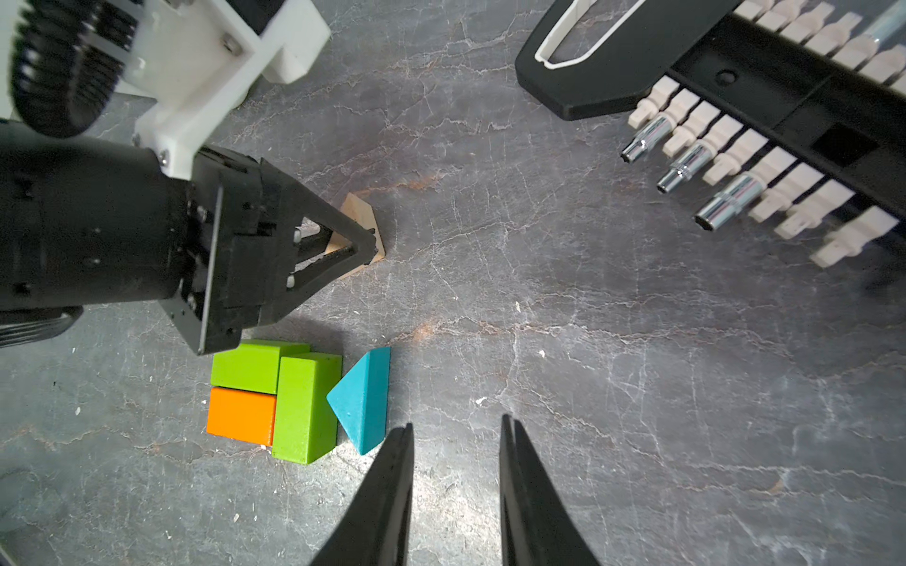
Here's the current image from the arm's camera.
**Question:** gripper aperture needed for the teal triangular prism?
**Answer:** ~39 mm

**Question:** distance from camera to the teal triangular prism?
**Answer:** ~197 mm

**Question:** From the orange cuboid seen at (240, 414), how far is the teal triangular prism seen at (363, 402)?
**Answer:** ~98 mm

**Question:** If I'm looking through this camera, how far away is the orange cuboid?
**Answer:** ~223 mm

